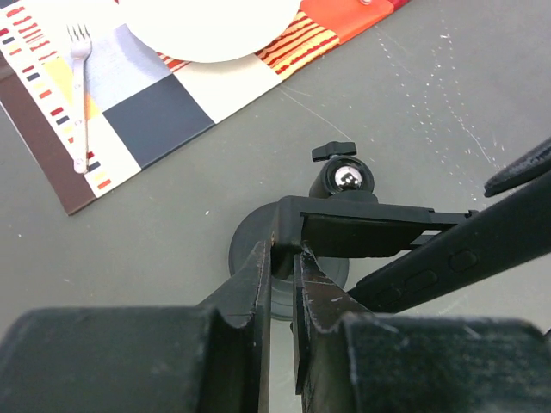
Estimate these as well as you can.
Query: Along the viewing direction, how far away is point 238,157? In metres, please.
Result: 0.359 m
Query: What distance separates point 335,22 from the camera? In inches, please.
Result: 16.4 in
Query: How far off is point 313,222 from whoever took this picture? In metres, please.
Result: 0.133 m
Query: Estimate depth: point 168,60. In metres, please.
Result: 0.395 m
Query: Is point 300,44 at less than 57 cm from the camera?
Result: yes
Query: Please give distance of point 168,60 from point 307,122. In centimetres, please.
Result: 18.2 cm
